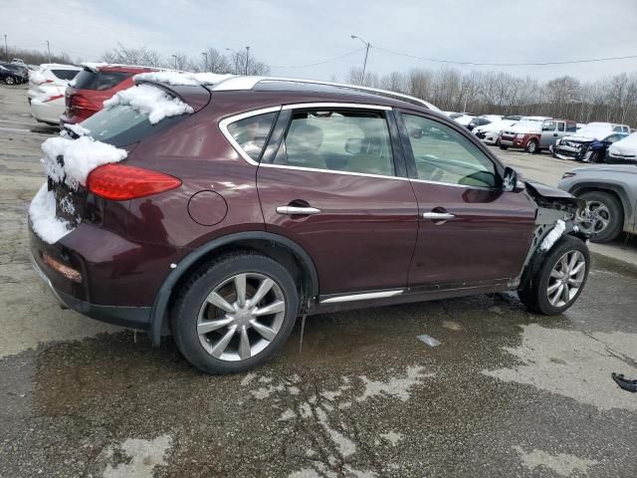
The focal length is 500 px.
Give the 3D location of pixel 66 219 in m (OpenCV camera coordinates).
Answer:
(-1.39, -0.11, 2.73)

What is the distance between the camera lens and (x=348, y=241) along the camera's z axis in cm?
305

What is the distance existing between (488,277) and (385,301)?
982 millimetres

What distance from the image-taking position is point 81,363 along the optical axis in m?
2.89

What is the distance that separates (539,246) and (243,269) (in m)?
2.69

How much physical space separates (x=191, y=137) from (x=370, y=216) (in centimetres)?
116

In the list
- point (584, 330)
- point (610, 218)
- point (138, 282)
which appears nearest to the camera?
point (138, 282)

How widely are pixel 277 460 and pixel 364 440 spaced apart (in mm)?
466

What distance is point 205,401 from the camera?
267cm

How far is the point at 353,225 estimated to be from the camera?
3.04 m

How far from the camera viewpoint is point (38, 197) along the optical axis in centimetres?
316

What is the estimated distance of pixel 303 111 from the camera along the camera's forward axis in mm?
3021

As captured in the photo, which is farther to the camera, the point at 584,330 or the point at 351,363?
the point at 584,330

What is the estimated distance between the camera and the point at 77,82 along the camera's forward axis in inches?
369

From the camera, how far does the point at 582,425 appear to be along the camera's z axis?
9.34 feet

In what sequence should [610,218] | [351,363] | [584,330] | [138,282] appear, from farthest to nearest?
[610,218], [584,330], [351,363], [138,282]

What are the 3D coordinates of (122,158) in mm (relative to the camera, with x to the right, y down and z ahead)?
(-1016, -416, 2580)

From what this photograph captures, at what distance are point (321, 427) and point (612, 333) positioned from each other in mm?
3017

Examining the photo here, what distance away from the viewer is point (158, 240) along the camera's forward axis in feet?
8.29

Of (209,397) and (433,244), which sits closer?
(209,397)

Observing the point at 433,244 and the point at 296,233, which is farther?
the point at 433,244

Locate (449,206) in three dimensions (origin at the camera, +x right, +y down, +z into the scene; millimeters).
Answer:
(903, -223, 3426)

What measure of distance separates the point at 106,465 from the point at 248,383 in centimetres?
90
